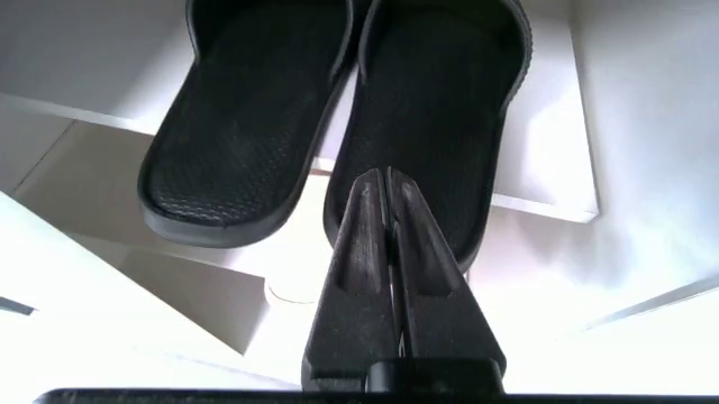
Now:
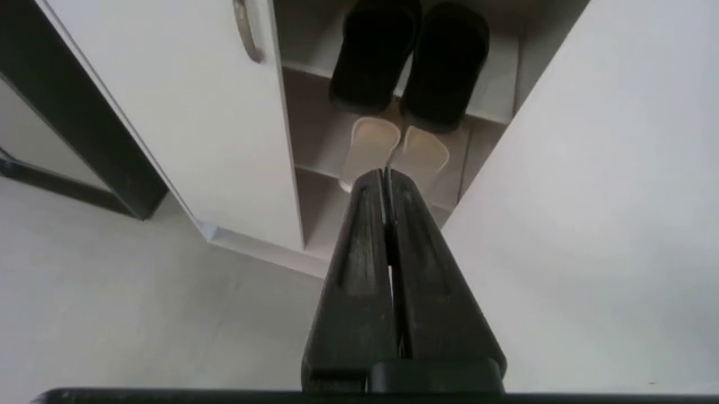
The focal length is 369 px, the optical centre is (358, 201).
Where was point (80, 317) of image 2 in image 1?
out of view
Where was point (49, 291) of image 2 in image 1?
out of view
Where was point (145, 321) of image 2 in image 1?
out of view
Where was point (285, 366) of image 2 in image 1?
out of view
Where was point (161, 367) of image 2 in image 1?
out of view
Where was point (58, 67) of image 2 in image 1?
out of view
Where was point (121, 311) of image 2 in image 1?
out of view
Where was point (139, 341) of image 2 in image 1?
out of view
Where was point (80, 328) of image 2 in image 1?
out of view
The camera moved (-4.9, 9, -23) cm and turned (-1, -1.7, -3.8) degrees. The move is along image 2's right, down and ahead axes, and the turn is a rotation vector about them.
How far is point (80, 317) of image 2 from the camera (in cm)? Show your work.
In image 1: out of view, so can't triangulate
Estimated depth ≈ 89.1 cm
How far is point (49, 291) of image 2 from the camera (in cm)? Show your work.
In image 1: out of view, so can't triangulate
Estimated depth ≈ 91.0 cm
